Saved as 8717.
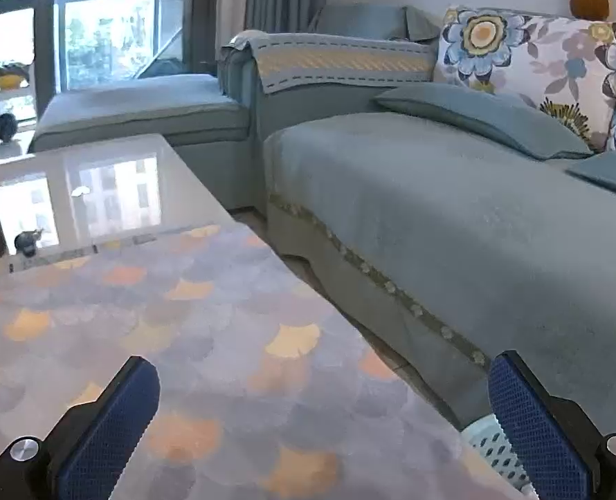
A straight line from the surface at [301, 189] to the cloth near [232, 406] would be 836 mm long.
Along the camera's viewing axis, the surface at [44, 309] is 416 mm out.
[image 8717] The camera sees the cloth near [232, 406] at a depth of 330 mm.
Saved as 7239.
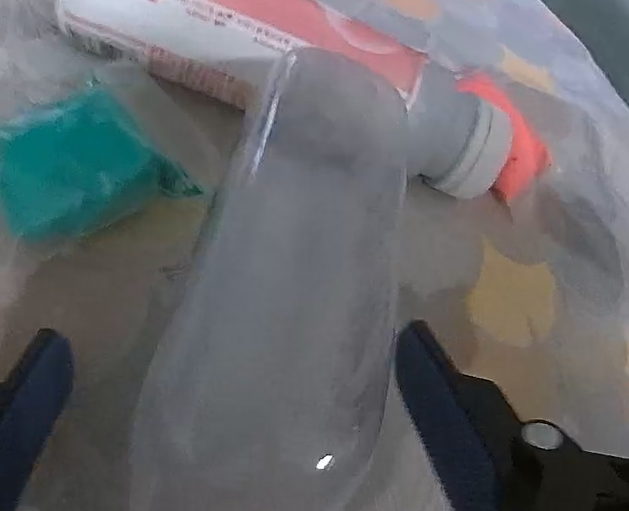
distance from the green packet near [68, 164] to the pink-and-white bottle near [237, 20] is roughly 71 mm
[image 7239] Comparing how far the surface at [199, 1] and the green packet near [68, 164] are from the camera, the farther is the surface at [199, 1].
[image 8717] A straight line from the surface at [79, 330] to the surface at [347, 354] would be 275 mm long.
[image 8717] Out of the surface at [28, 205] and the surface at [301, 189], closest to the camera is the surface at [28, 205].
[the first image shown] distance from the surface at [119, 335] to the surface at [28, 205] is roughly 465 mm
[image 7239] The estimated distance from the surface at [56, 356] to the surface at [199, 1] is 115 mm.
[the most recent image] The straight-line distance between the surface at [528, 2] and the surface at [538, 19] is 29 mm.
